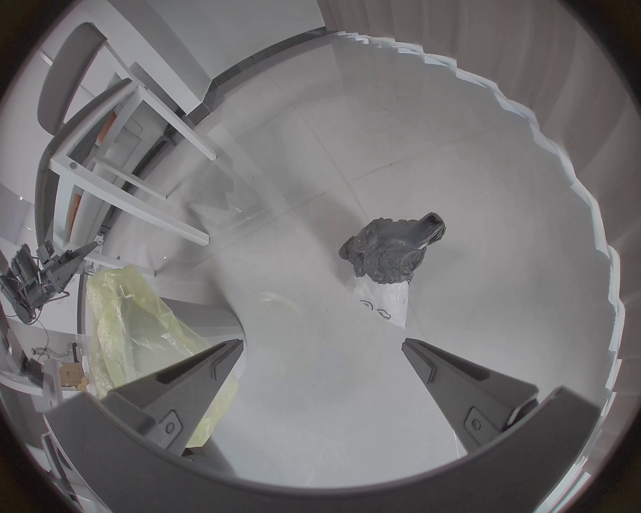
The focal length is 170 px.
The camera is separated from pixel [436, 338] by 9.3 inches.
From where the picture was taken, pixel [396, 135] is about 13.9 inches away.
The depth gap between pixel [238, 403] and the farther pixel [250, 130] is 9.7 inches.
